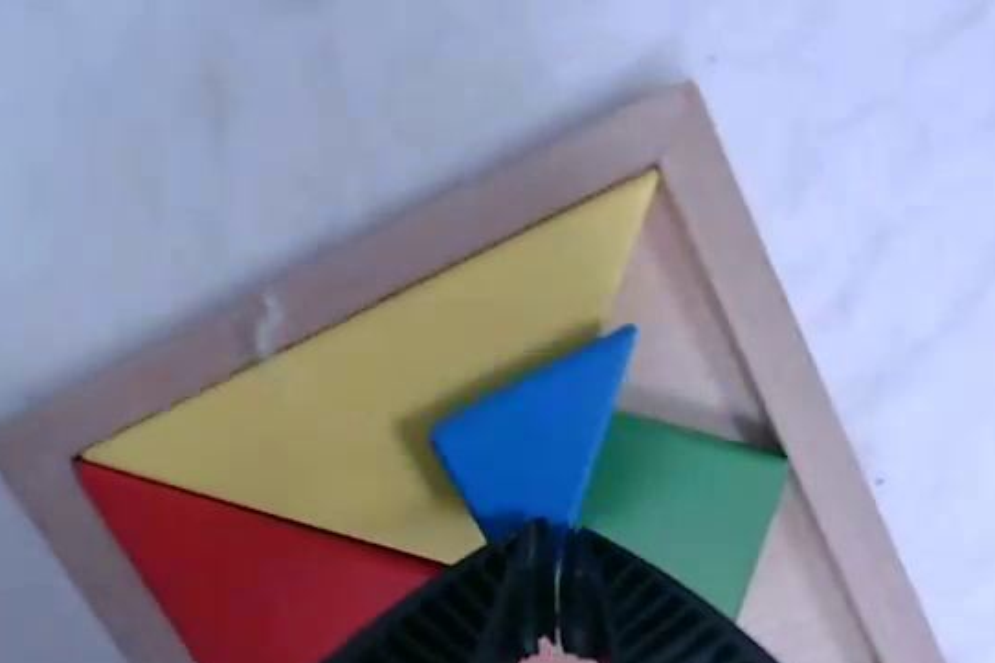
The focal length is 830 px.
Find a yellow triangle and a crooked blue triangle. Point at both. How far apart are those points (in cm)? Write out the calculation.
Yellow triangle: pixel (382, 423), depth ≈ 12.8 cm
Crooked blue triangle: pixel (536, 432), depth ≈ 12.5 cm
Gap in the image plane ≈ 2.4 cm
Depth gap = 12.8 − 12.5 = 0.3 cm
Straight-line distance = √(gap in the image plane² + depth gap²) = √(2.4² + 0.3²) = 2.4 cm
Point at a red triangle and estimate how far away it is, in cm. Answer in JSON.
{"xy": [254, 588], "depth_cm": 13.1}
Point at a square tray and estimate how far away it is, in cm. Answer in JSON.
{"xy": [803, 393], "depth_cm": 13.4}
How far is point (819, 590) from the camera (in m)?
0.147
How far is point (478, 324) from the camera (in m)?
0.126
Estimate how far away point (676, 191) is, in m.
0.125
